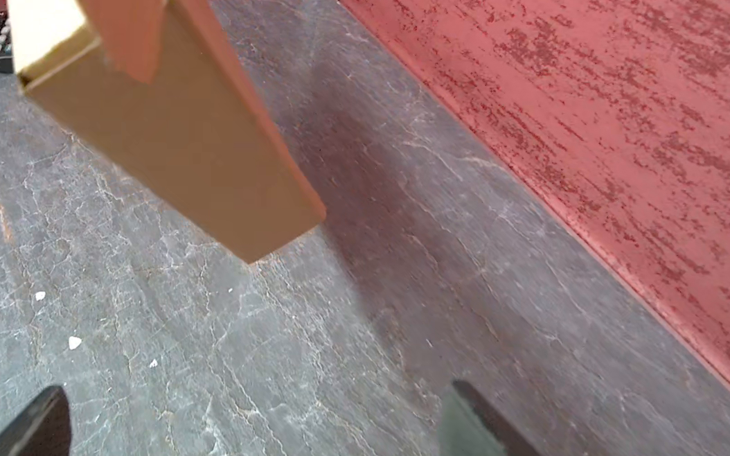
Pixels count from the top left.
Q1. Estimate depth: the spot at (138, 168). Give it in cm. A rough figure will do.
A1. 12

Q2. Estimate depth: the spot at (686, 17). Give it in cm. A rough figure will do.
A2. 44

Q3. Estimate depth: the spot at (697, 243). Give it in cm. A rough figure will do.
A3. 48

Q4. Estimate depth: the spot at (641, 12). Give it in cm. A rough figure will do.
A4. 46

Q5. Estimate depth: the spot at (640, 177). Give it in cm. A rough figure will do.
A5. 50

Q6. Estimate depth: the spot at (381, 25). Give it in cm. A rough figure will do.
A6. 75

